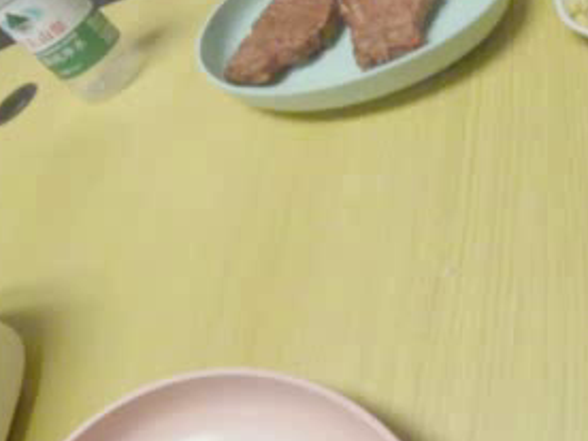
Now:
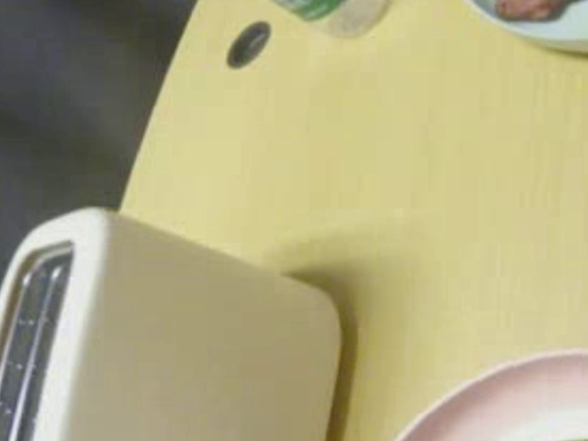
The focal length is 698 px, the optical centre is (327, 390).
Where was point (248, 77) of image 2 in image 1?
[3, 136]
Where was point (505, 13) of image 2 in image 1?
[231, 77]
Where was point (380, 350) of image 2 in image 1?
[58, 390]
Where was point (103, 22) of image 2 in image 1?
out of view
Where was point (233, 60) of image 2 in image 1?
out of view
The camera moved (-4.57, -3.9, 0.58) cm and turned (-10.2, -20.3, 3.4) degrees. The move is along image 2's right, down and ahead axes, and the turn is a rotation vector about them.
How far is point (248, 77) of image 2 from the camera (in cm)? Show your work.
Match in image 1: (3, 136)
Lens distortion: too large to triangulate
Depth by eye ≈ 54.6 cm
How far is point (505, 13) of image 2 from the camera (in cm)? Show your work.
Match in image 1: (231, 77)
Lens distortion: too large to triangulate
Depth by eye ≈ 33.5 cm
